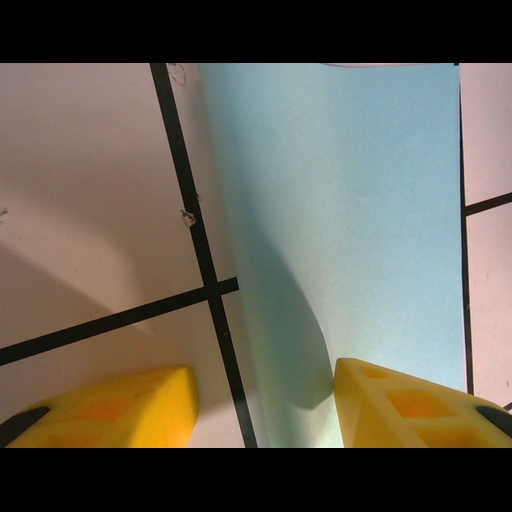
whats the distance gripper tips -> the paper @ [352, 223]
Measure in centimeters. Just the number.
5.5
